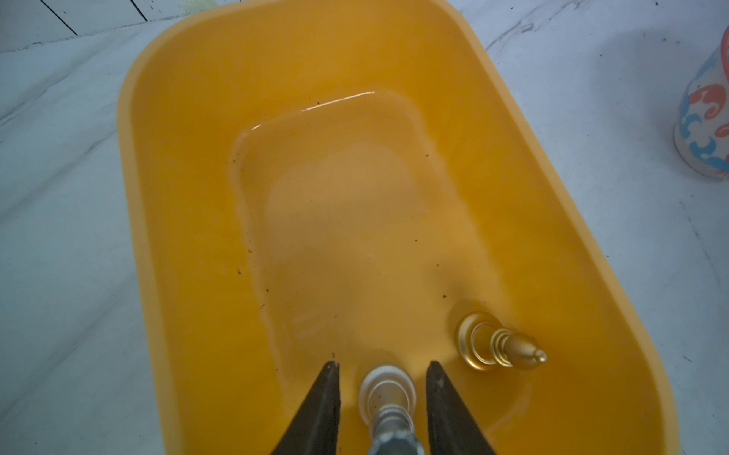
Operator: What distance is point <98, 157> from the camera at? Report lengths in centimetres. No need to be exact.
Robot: around 16 centimetres
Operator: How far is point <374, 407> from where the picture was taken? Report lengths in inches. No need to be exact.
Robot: around 5 inches
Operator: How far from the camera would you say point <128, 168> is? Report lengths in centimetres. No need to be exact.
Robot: around 10 centimetres
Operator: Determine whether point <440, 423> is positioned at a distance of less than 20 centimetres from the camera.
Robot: yes
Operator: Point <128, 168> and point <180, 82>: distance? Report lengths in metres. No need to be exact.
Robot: around 0.05 metres
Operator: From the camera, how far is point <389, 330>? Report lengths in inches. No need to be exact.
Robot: around 6 inches
